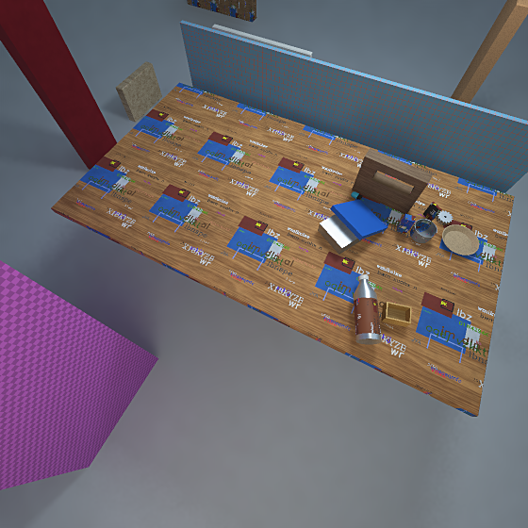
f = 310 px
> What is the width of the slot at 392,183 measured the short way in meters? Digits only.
0.046
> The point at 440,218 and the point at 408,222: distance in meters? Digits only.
0.153
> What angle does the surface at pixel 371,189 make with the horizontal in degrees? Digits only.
90
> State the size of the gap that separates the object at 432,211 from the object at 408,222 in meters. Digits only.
0.090
